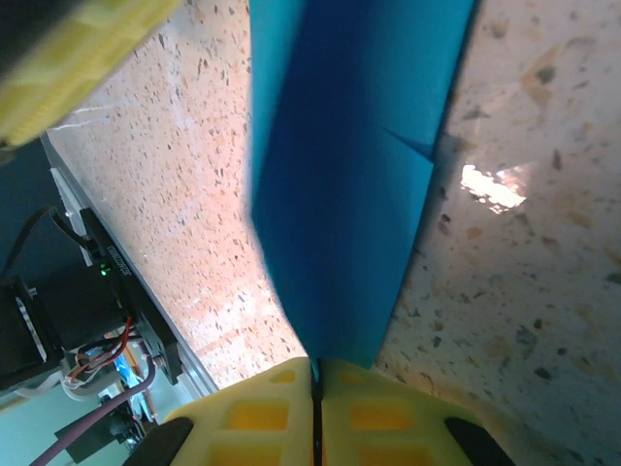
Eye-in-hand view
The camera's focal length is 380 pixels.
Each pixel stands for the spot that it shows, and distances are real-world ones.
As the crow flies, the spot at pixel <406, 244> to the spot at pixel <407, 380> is 3.6 centimeters.
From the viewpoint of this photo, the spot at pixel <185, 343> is 26.2 centimeters away.
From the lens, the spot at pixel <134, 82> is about 15.4 centimeters away.
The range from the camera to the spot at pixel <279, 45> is 6.9 centimeters.
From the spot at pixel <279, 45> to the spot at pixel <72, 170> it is 41.7 centimeters.
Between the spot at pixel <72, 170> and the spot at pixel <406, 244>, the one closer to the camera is the spot at pixel <406, 244>.
